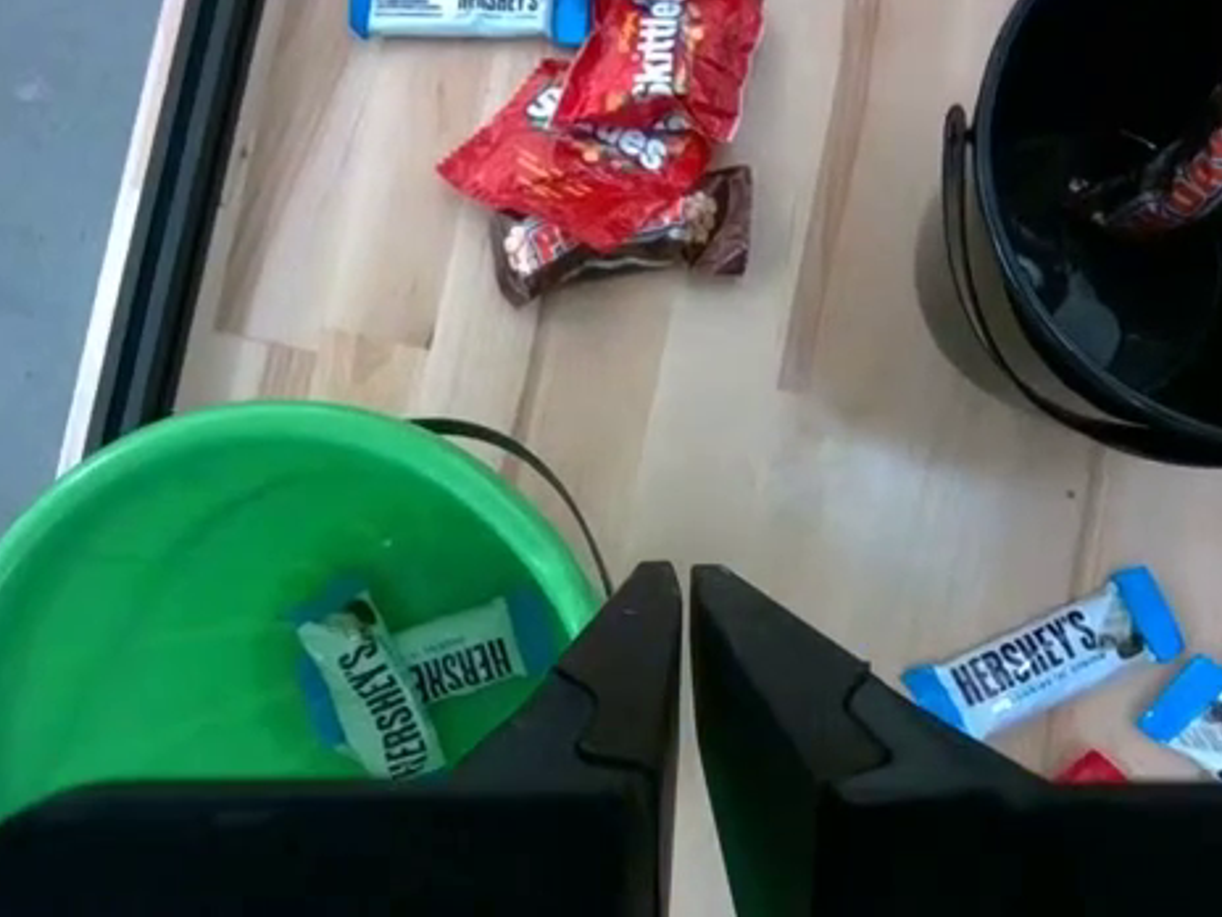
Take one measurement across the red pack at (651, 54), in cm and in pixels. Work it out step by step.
Physical size ~ 6.1 cm
Edge pixels: (583, 49), (749, 63)
Size in the image = sqrt((749 - 583)**2 + (63 - 49)**2) = 167 px
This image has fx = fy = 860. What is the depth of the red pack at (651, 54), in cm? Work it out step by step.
Depth = focal length * physical size / size in the image = 860 * 6.1 / 167 = 31.4 cm
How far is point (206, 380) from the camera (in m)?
0.335
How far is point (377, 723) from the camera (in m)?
0.299
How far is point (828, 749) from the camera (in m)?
0.062
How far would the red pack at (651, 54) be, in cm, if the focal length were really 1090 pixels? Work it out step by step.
Depth = focal length * physical size / size in the image = 1090 * 6.1 / 167 = 39.8 cm
